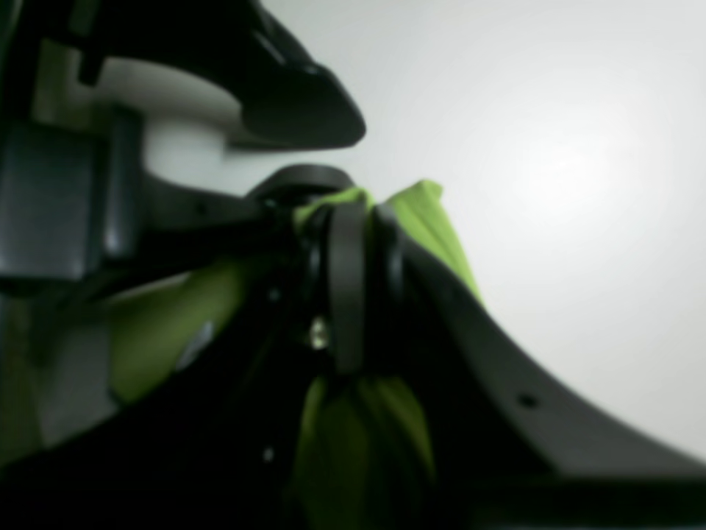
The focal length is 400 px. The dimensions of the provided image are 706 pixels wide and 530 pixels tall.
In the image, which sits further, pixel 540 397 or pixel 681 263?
pixel 681 263

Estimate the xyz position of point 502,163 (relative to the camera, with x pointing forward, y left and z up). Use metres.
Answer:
(0.146, -0.055, 0.037)

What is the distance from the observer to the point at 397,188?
15.2 centimetres

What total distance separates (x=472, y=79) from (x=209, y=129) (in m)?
0.103

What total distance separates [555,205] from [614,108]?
0.039 meters

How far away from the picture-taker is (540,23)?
5.60 inches

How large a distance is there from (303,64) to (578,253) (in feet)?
0.376

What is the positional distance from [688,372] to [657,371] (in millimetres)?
11

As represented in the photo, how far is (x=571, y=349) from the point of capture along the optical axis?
0.480 ft

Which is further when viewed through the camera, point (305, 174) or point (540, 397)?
point (305, 174)

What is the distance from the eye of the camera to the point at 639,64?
0.139 metres

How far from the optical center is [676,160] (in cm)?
13.9

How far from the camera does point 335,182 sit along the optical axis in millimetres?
149

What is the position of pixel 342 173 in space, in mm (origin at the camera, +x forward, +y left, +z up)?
(153, 4, 35)

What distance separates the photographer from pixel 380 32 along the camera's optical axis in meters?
0.150

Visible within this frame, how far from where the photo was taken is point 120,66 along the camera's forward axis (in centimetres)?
16.3
